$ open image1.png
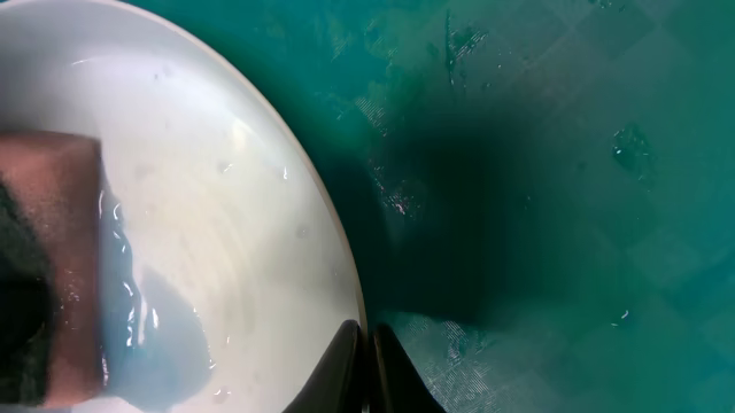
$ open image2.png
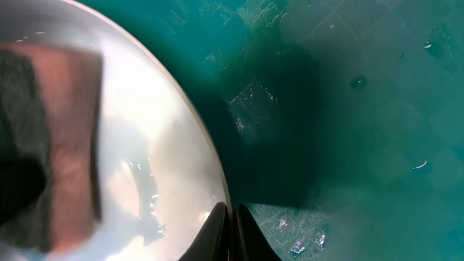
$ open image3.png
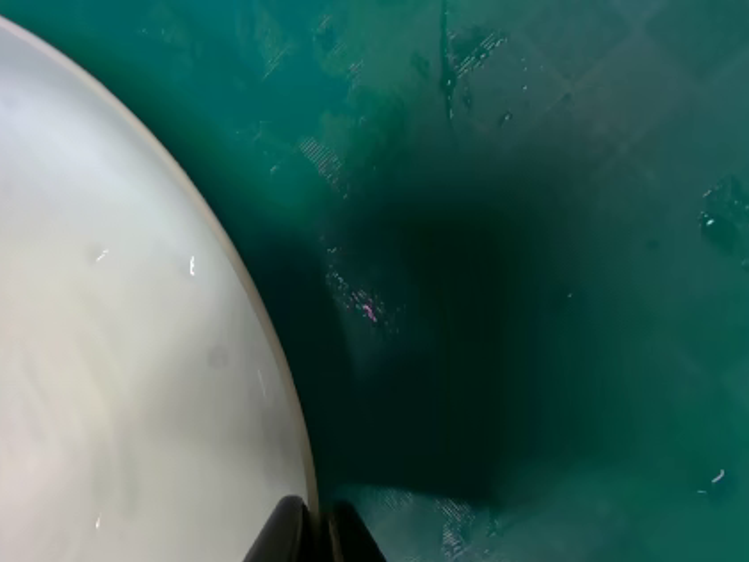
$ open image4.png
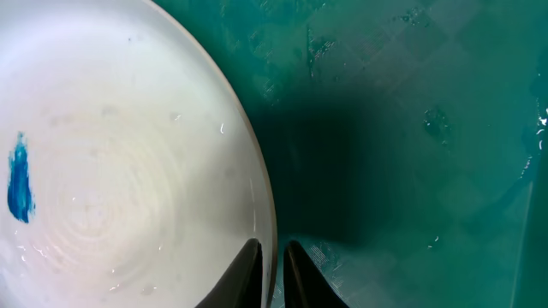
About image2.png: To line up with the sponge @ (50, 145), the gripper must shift left.
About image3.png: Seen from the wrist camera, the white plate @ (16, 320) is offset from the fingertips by 6 centimetres to the left.
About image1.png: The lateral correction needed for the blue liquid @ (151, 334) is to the left.
